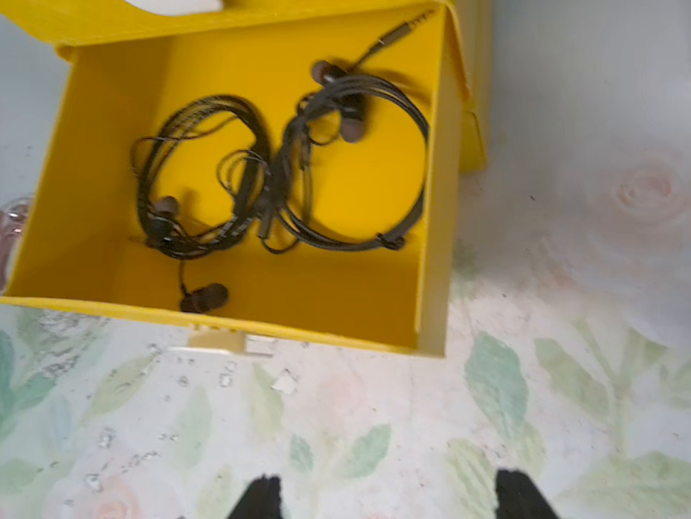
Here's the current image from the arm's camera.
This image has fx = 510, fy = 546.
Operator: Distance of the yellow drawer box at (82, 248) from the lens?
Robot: 254 millimetres.
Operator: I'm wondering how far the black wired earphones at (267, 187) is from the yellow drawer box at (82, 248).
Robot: 98 millimetres.
